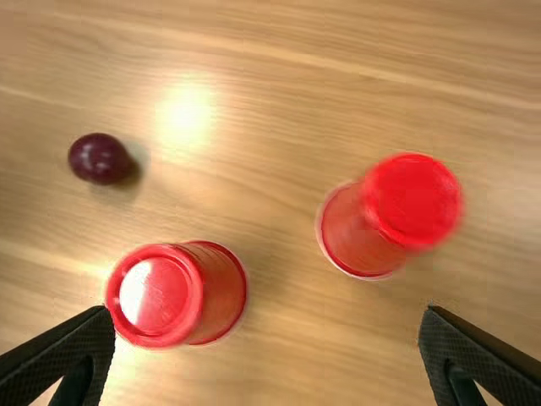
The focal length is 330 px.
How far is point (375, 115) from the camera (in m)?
0.345
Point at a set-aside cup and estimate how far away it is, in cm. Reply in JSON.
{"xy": [173, 292], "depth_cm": 19.8}
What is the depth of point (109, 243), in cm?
32.5
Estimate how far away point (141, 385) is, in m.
0.293
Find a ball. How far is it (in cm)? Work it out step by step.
Position in the image: (100, 157)
Opposite edges: (86, 134), (111, 184)
Size in the image = sqrt((111 - 86)^2 + (184 - 134)^2) = 56 px
True size: about 5.0 cm
Distance = focal length * true size / size in the image = 330 * 5.0 / 56 = 29.5 cm
